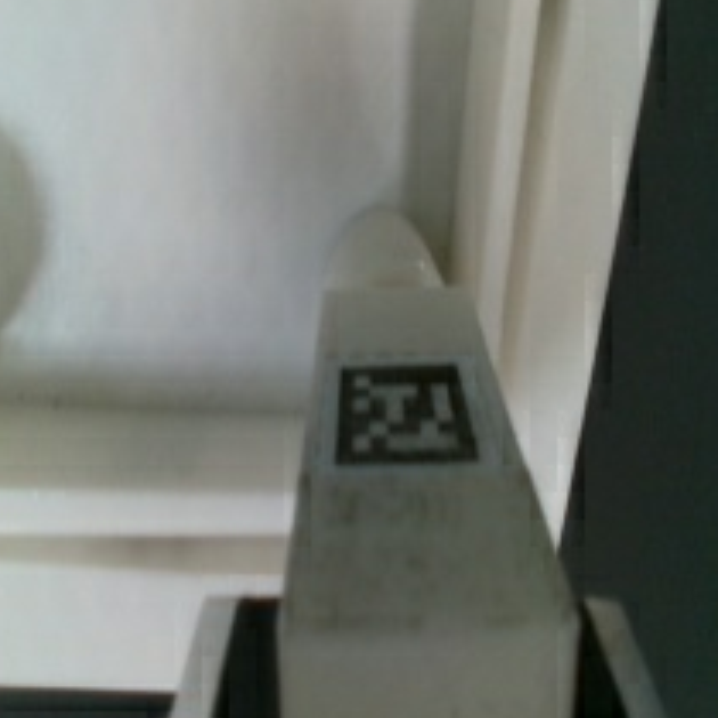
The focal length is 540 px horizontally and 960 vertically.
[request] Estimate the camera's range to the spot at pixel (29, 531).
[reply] Approx. 14 cm
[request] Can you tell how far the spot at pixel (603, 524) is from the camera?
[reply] Approx. 19 cm
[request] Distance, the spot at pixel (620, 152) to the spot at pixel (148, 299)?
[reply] Approx. 12 cm
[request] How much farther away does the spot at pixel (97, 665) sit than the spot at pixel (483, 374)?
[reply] Approx. 5 cm
